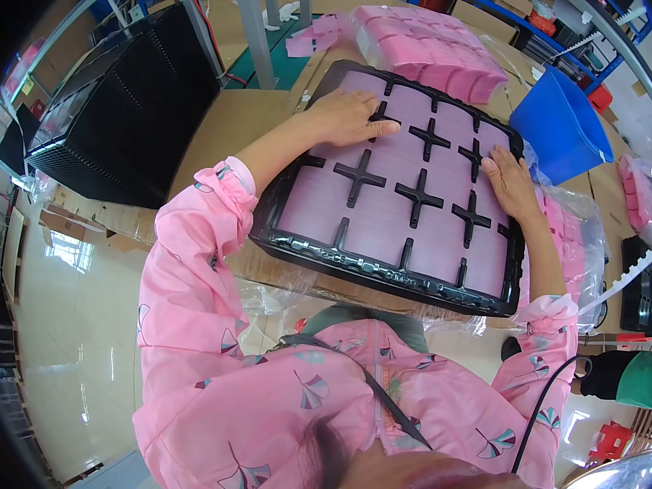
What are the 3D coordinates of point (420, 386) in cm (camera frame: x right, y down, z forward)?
(11.0, 17.1, 25.0)

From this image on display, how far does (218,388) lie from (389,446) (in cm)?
14.6

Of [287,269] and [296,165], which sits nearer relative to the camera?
[296,165]

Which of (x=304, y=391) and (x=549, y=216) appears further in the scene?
(x=549, y=216)

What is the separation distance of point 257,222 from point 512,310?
13.91 inches

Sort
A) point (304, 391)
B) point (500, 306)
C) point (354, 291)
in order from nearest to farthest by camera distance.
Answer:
point (304, 391) → point (500, 306) → point (354, 291)

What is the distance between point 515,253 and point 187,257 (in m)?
0.402

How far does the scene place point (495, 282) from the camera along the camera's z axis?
0.282 meters

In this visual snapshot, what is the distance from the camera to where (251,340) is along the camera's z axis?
1.069 metres

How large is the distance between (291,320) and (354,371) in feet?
2.874

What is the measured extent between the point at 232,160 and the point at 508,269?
37.8 cm

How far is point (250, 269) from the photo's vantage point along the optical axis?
408 mm

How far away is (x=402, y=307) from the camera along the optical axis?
1.291ft

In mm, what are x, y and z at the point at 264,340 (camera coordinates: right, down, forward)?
(-292, 445, 1086)

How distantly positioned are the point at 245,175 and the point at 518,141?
1.492 ft

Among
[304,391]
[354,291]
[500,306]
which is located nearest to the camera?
[304,391]

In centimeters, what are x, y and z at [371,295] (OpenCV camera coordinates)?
(7.3, 8.2, 39.5)

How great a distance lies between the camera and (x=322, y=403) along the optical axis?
217 mm

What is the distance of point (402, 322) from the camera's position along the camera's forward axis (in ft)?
1.791

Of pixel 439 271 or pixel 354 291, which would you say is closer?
pixel 439 271

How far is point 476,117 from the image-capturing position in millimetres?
334

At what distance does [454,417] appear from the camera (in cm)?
19.6

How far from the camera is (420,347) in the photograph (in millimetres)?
524
